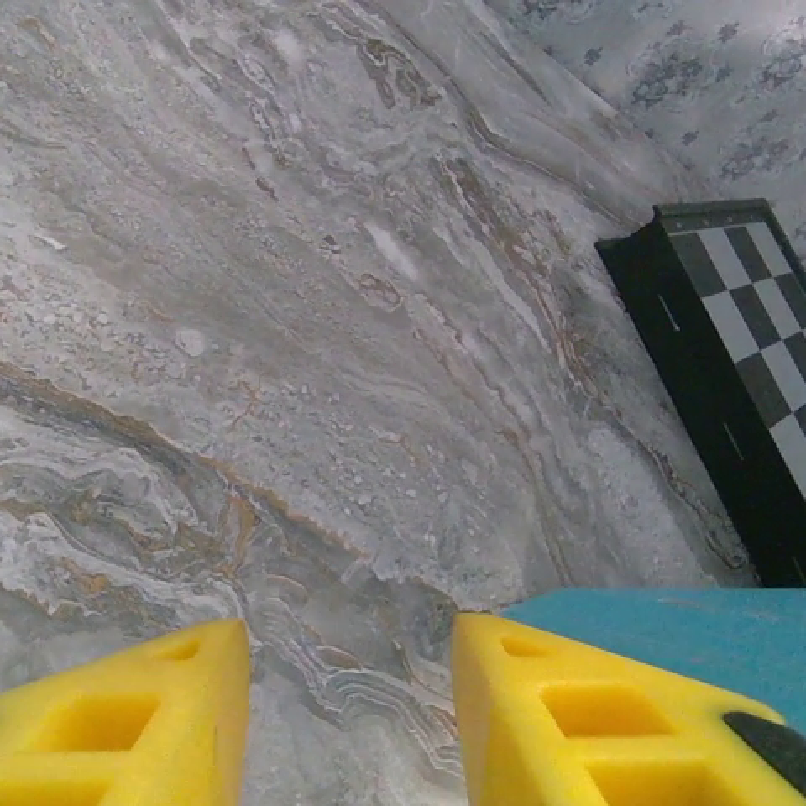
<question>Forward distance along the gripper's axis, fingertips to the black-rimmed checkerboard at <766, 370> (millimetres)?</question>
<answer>Still 284 millimetres.</answer>
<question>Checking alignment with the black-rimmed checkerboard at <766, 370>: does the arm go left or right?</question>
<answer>I'm going with right.</answer>
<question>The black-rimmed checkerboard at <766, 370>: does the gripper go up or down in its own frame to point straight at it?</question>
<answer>It's down.</answer>
